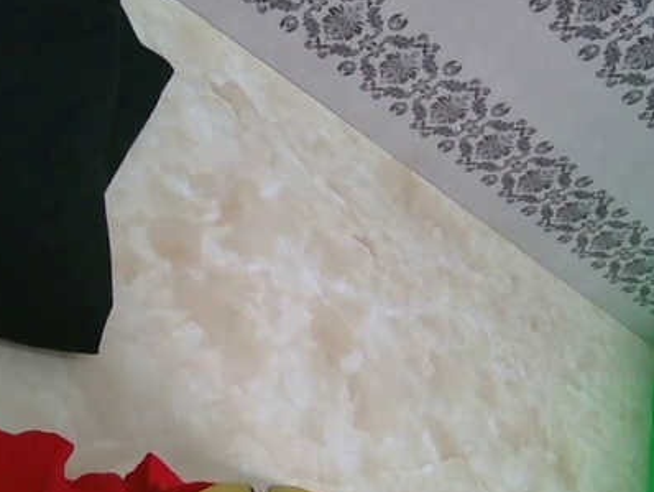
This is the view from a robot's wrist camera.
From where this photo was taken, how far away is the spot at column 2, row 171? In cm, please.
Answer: Approx. 28.3 cm
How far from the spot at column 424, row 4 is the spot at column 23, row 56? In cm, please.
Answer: Approx. 29.2 cm
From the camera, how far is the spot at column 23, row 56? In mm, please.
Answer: Approx. 310 mm
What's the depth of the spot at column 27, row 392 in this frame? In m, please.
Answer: Approx. 0.300 m
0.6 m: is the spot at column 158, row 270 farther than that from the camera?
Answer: No
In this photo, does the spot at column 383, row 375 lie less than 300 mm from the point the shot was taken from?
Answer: No
